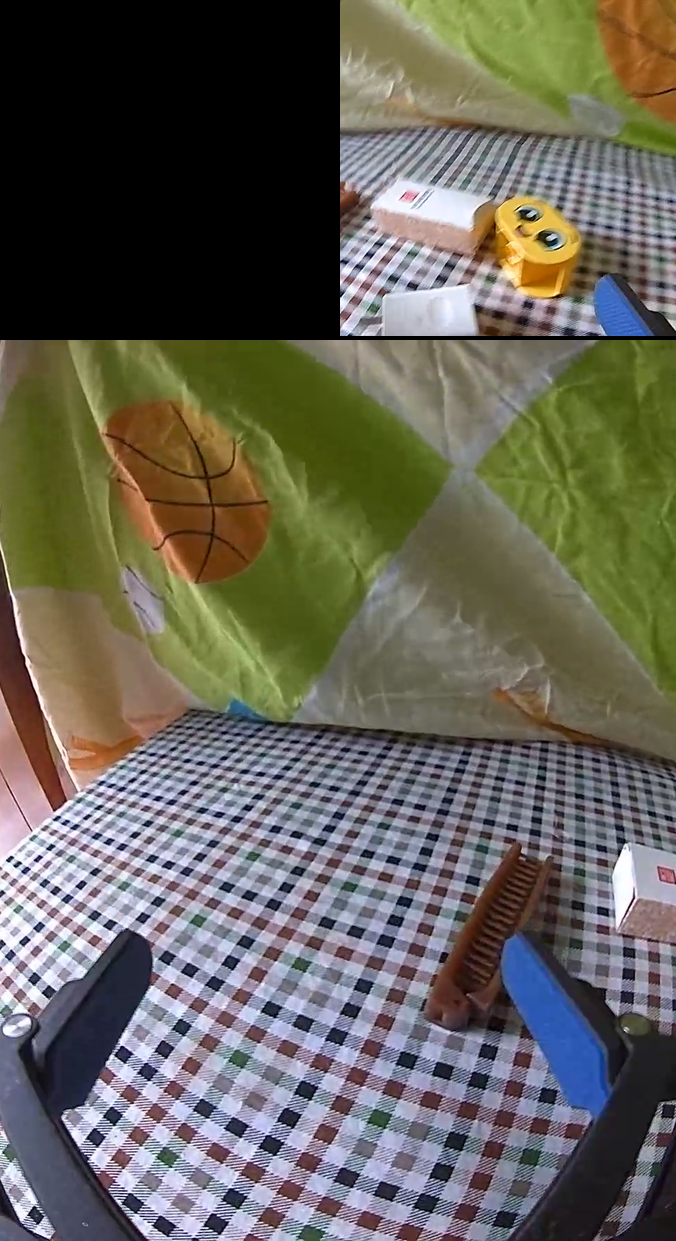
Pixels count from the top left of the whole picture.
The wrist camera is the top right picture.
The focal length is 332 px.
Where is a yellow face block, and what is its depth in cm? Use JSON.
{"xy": [535, 241], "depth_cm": 18.4}
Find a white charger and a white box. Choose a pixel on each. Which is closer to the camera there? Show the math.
White charger: pixel (430, 322), depth ≈ 15.3 cm
White box: pixel (430, 214), depth ≈ 21.6 cm
Depths: 15.3 < 21.6
Answer: white charger
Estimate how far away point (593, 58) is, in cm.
25.7
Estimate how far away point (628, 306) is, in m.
0.09
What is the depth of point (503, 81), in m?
0.32
